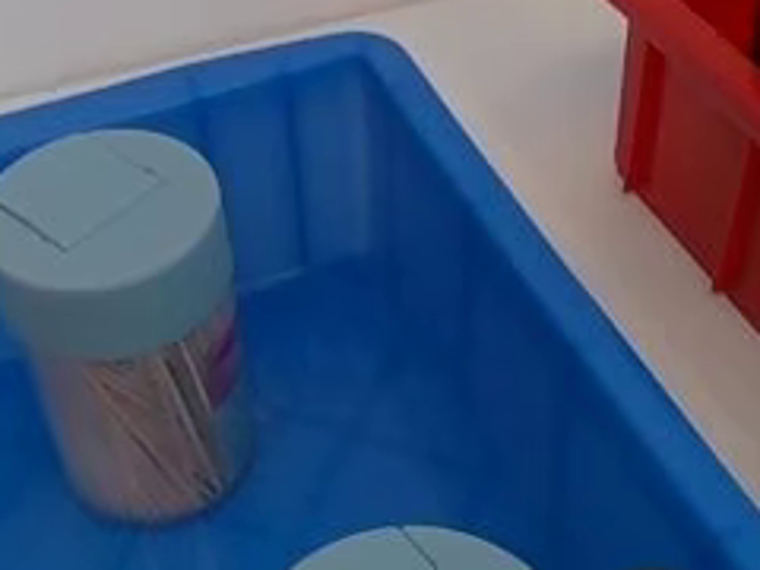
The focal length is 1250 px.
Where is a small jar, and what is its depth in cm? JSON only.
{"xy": [102, 226], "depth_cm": 24.2}
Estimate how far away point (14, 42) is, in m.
0.412
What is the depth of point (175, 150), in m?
0.259
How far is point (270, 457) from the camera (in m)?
0.303
